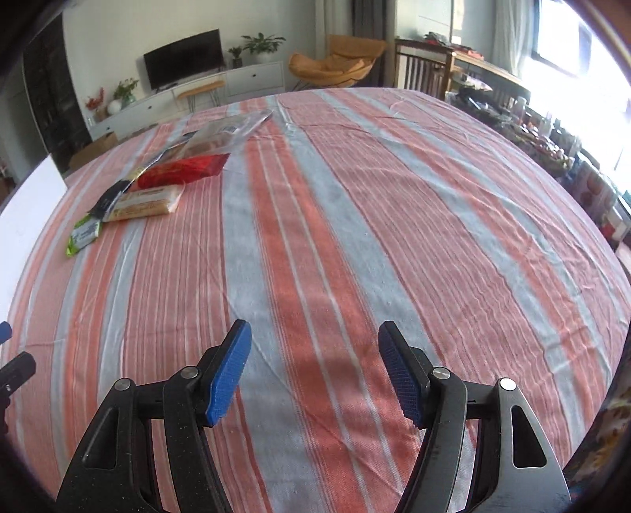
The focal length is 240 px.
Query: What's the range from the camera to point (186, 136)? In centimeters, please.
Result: roughly 29.7 centimeters
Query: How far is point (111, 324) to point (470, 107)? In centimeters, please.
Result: roughly 89.1 centimeters
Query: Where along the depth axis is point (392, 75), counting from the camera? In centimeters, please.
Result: roughly 171.6 centimeters
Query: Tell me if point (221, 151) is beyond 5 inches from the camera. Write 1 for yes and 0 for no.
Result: 1
